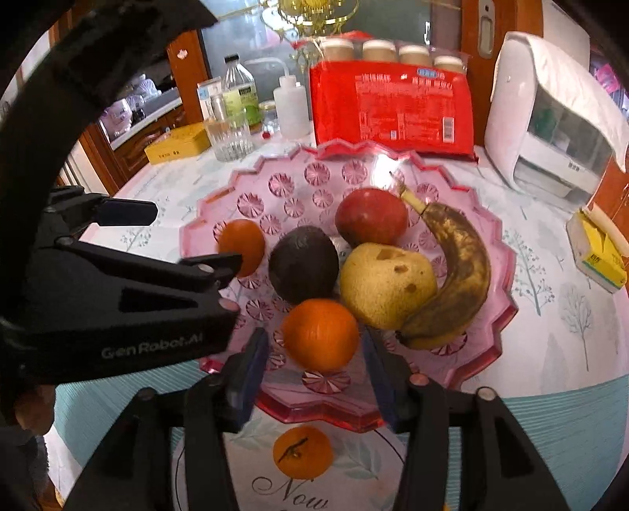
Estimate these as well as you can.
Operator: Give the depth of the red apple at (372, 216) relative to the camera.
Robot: Approx. 0.190 m.
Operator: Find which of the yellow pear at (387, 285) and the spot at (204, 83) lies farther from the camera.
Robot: The spot at (204, 83).
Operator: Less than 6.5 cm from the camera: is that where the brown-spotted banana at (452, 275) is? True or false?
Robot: False.
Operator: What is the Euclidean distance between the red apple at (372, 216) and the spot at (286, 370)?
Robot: Approx. 0.133 m.
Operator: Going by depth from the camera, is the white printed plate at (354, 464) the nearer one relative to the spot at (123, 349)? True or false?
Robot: False.
